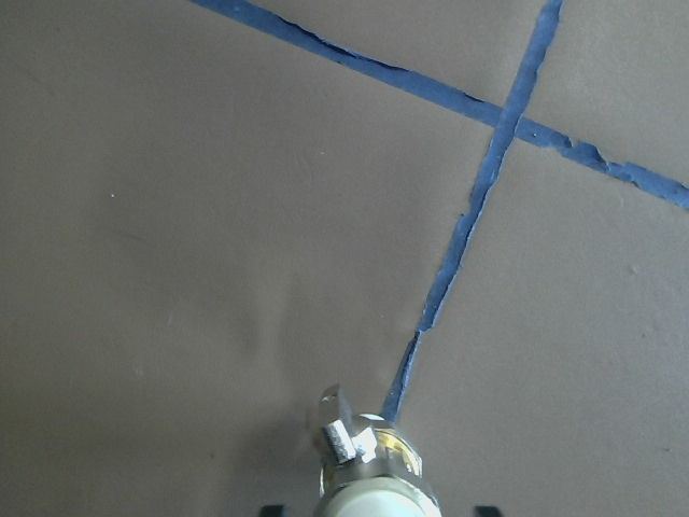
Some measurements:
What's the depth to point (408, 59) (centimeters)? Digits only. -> 23.1
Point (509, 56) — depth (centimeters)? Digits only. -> 23.3
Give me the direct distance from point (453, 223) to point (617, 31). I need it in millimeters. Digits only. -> 119
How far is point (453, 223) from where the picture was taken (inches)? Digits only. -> 9.2
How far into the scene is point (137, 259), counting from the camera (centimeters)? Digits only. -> 22.8
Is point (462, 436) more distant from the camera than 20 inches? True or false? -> False.
